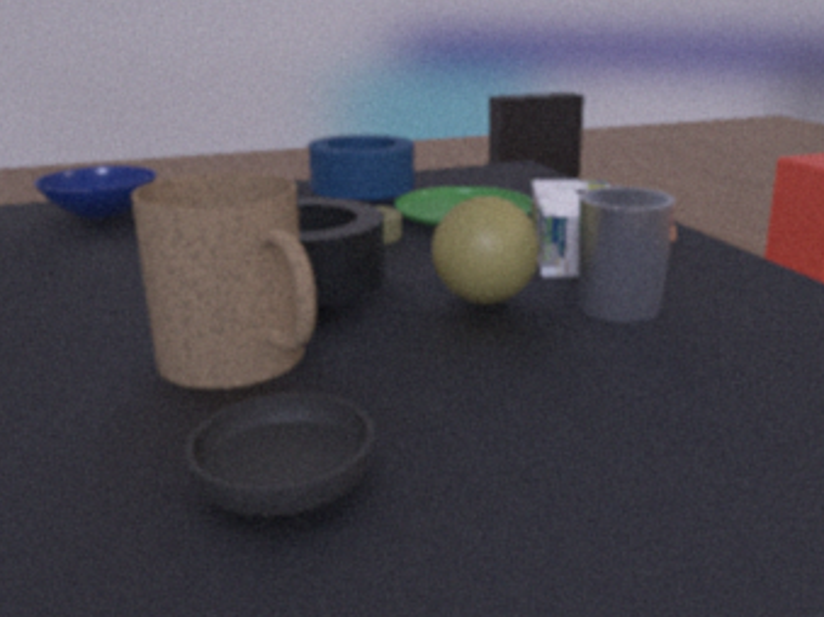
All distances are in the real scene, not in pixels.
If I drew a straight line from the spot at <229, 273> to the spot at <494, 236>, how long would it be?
17.5 centimetres
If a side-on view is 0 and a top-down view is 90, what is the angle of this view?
22°
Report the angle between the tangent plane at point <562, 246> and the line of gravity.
0°
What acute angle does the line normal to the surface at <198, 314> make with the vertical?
89°
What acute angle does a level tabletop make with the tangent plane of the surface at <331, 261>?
90°
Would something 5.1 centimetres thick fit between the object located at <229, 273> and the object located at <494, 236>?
yep
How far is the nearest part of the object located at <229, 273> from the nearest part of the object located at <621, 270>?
18.4 centimetres
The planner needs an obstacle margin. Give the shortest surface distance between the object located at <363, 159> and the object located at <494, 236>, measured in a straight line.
26.5 centimetres
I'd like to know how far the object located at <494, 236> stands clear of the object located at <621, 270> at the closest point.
2.6 centimetres
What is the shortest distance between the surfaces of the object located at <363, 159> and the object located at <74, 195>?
15.3 centimetres
